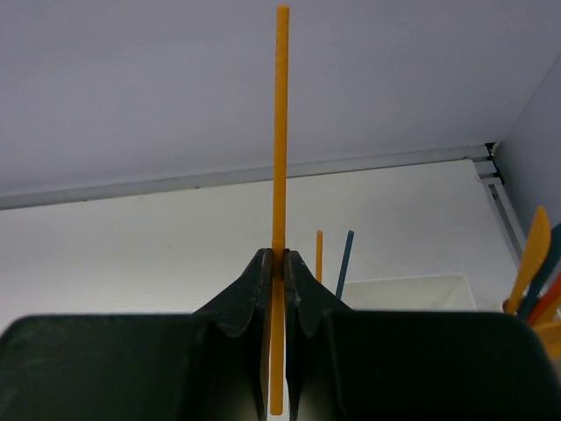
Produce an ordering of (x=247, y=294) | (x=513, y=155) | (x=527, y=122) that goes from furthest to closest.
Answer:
(x=513, y=155) → (x=527, y=122) → (x=247, y=294)

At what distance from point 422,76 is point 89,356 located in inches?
17.92

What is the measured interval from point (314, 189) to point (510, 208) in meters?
0.269

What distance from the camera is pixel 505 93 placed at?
43.3 cm

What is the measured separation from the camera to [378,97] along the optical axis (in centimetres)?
43.3

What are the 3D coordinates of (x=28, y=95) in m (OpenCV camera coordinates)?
(-0.298, -0.136, 0.409)

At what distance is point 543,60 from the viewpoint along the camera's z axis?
39.4 cm

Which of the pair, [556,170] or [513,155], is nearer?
[556,170]

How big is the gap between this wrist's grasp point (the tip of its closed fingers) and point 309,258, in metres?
0.301

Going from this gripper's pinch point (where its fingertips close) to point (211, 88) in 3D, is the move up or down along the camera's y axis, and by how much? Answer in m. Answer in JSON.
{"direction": "up", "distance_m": 0.165}

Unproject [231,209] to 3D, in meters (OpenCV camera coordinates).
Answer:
(-0.065, 0.000, 0.494)

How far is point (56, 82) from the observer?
15.54 inches

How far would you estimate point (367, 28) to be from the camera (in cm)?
35.6

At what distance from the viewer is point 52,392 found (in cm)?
3.0

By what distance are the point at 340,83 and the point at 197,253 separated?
28.4 centimetres

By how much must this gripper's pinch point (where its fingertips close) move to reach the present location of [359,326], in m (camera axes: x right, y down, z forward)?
(0.008, -0.009, -0.115)

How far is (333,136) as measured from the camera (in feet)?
1.606

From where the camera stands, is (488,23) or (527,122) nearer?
(488,23)

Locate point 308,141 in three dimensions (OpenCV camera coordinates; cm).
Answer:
(4.5, -9.7, 49.6)

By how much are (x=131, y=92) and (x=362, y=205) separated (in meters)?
0.327

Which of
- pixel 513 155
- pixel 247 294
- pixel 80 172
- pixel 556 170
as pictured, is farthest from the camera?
pixel 80 172

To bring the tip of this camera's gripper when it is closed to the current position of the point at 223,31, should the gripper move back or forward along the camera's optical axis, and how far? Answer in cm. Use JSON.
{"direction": "forward", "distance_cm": 20.3}

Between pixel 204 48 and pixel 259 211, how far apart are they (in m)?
0.219

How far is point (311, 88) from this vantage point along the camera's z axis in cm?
41.7

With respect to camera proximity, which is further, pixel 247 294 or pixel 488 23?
pixel 488 23

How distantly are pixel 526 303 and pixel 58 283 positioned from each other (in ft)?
1.749

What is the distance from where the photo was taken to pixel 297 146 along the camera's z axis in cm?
50.4
